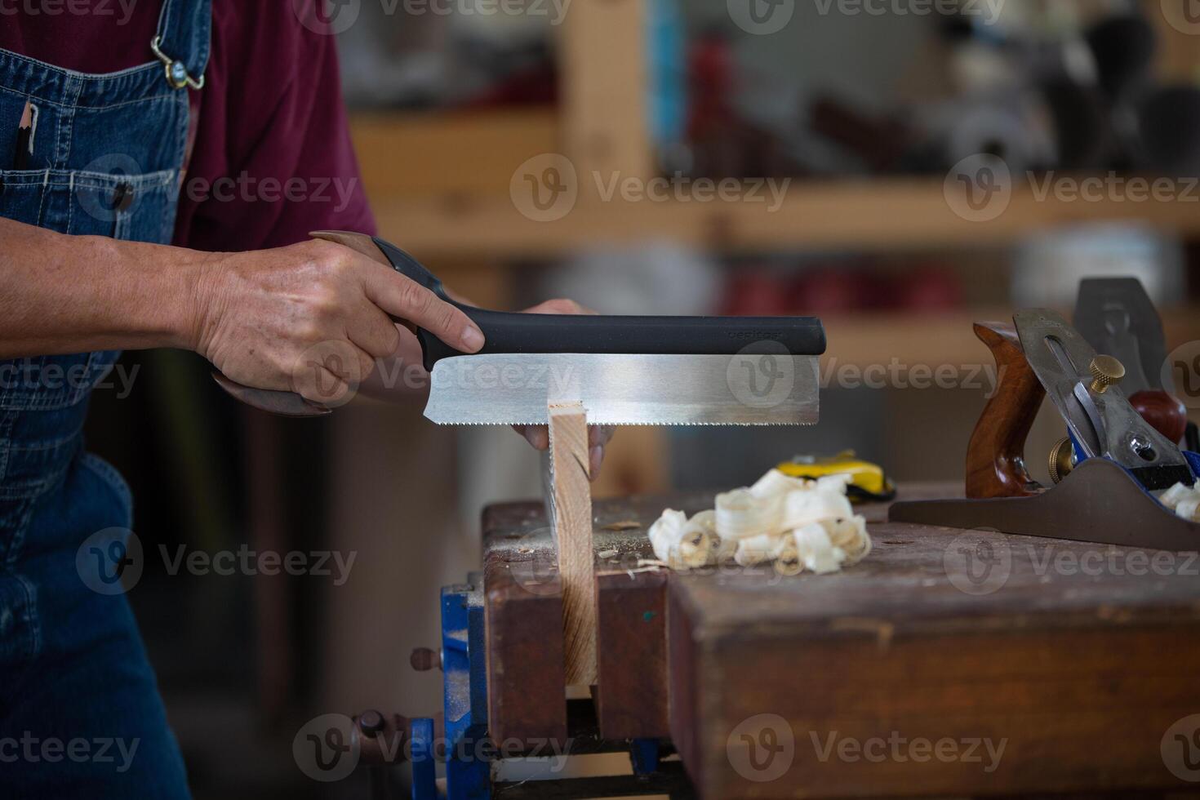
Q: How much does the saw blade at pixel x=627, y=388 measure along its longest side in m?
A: 0.25 m
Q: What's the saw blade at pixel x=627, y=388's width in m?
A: 0.04 m
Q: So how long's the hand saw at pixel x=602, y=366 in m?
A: 0.39 m
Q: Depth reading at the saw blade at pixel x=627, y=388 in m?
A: 1.07 m
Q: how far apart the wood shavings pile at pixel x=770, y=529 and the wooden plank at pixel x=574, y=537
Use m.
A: 0.12 m
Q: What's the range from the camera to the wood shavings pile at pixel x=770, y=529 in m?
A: 0.97 m
